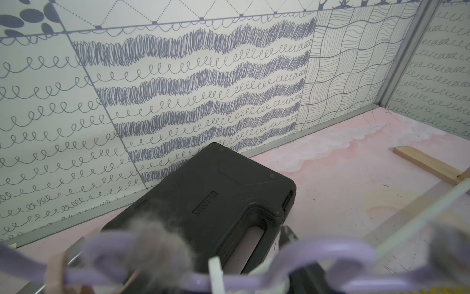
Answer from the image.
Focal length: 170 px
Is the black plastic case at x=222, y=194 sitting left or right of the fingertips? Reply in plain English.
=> Left for the black plastic case.
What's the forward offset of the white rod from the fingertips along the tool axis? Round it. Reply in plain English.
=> Something like 4 inches.
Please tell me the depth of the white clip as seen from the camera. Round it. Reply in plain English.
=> Somewhere near 3 inches.
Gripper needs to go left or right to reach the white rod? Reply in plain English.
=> Looks like right.
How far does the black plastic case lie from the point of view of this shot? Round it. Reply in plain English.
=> It's about 10 inches away.
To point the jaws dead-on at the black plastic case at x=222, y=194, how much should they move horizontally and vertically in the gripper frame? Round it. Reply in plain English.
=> It's 1 inch left and 3 inches down.
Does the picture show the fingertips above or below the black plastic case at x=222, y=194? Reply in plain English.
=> In the picture, the fingertips are below the black plastic case at x=222, y=194.
